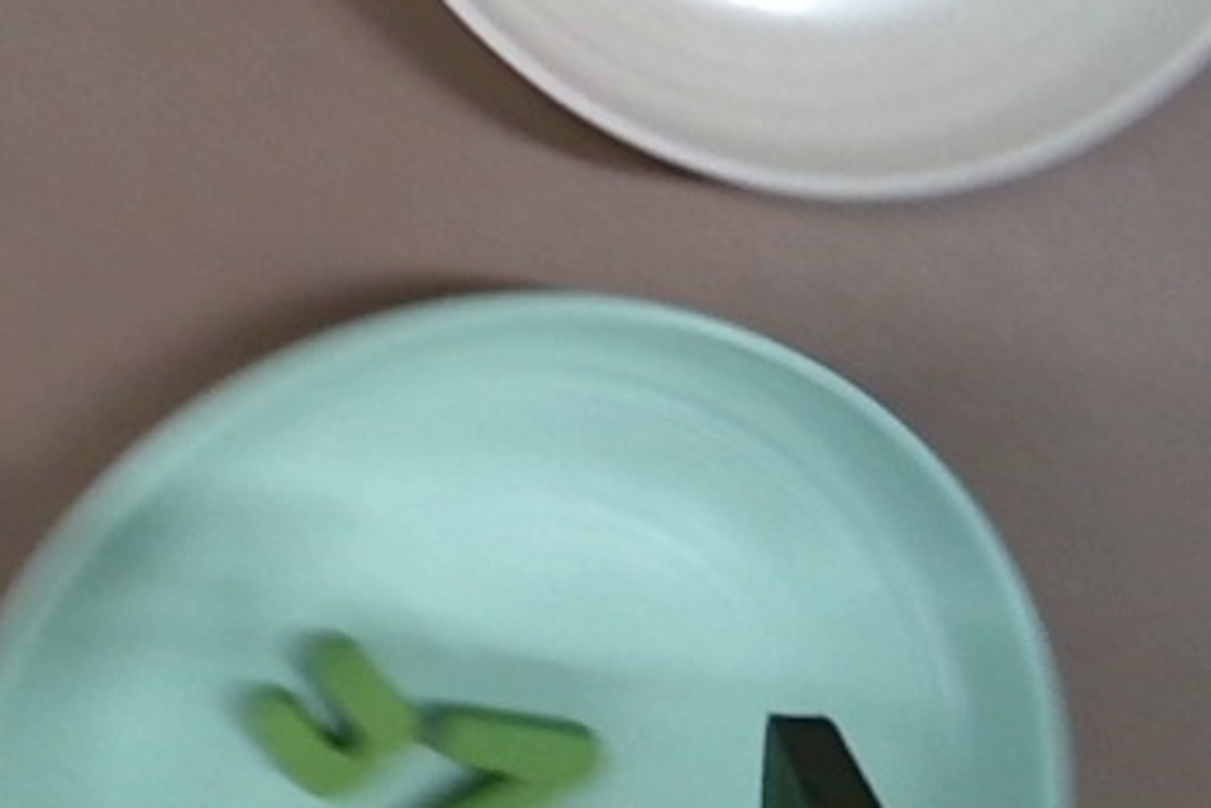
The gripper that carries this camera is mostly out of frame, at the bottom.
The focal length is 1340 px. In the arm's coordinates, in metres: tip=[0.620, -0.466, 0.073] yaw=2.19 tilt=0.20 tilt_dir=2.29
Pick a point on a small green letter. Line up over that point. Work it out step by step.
Small green letter: pixel (370, 723)
Spot straight below the gripper: (316, 596)
Error right in the picture ≈ 0.009 m
Error up in the picture ≈ -0.022 m
Picture right, in the arm's axes = (cos(yaw), sin(yaw)) = (cos(2.19), sin(2.19)) = (-0.580, 0.814)
Picture up, in the arm's axes = (-sin(yaw), cos(yaw)) = (-0.814, -0.580)
Move = error right × picture right + error up × picture up = 0.009 × (-0.580, 0.814) + (-0.022) × (-0.814, -0.580) = (0.013, 0.020) m
Target = tip + move = (0.620, -0.466) + (0.013, 0.020) = (0.633, -0.446) m
Distance to move = √(0.013² + 0.020²) = 0.024 m
Lined up already (within 0.02 m)? 0.024 ≥ 0.02, so no
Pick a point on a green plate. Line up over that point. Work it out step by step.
Green plate: pixel (608, 516)
Spot straight below the gripper: (316, 596)
Error right in the picture ≈ 0.054 m
Error up in the picture ≈ 0.011 m
Picture right, in the arm's axes = (cos(yaw), sin(yaw)) = (cos(2.19), sin(2.19)) = (-0.580, 0.814)
Picture up, in the arm's axes = (-sin(yaw), cos(yaw)) = (-0.814, -0.580)
Move = error right × picture right + error up × picture up = 0.054 × (-0.580, 0.814) + 0.011 × (-0.814, -0.580) = (-0.040, 0.038) m
Target = tip + move = (0.620, -0.466) + (-0.040, 0.038) = (0.580, -0.428) m
Distance to move = √((-0.040)² + 0.038²) = 0.055 m
Lined up already (within 0.02 m)? 0.055 ≥ 0.02, so no
